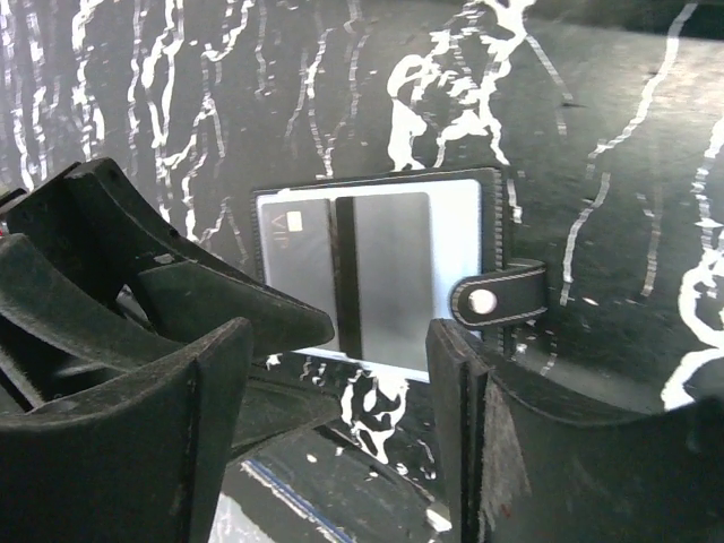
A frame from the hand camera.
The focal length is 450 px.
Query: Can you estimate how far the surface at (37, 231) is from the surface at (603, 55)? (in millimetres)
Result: The distance separating the surface at (603, 55) and the surface at (37, 231) is roughly 203 mm.
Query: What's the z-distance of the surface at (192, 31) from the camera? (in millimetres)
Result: In camera coordinates, the surface at (192, 31) has a depth of 282 mm.
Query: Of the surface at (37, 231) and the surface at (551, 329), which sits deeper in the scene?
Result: Of the pair the surface at (37, 231) and the surface at (551, 329), the one farther out is the surface at (551, 329).
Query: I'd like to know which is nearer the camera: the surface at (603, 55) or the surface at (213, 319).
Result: Between the surface at (603, 55) and the surface at (213, 319), the lens is nearest to the surface at (603, 55).
